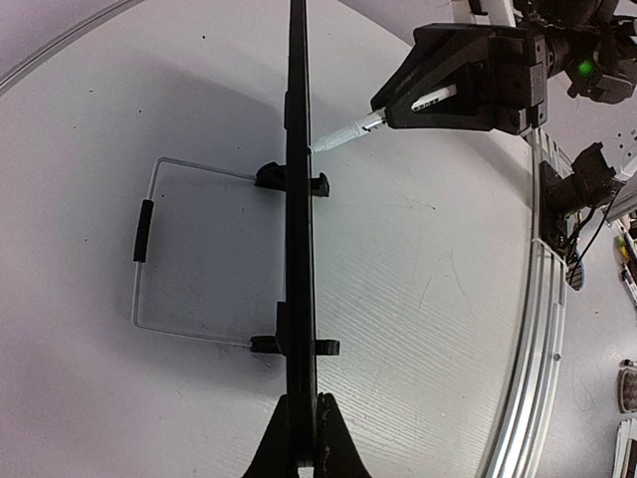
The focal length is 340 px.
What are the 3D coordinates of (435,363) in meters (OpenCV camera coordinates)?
(0.130, 0.136, 0.318)

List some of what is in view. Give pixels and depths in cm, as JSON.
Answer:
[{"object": "whiteboard", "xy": [298, 149], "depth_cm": 8.9}]

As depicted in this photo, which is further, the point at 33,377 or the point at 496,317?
the point at 496,317

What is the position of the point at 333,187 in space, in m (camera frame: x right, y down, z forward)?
(0.025, -0.048, 0.358)

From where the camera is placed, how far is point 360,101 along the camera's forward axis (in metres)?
0.434

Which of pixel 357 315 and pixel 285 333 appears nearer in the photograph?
pixel 285 333

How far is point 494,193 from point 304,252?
1.582 feet

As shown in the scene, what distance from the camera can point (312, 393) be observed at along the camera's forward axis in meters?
0.069

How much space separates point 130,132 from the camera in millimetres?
301

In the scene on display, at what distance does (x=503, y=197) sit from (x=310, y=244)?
495mm

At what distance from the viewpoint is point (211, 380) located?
0.802 feet

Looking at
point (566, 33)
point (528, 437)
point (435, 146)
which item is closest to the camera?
point (566, 33)

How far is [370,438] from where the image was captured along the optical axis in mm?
266

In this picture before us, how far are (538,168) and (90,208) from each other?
2.296 feet

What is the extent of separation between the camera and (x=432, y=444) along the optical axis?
0.920 ft

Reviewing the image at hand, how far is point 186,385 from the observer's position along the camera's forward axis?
9.29 inches

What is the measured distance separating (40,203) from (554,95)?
839 mm

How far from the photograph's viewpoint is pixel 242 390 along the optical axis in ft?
0.818
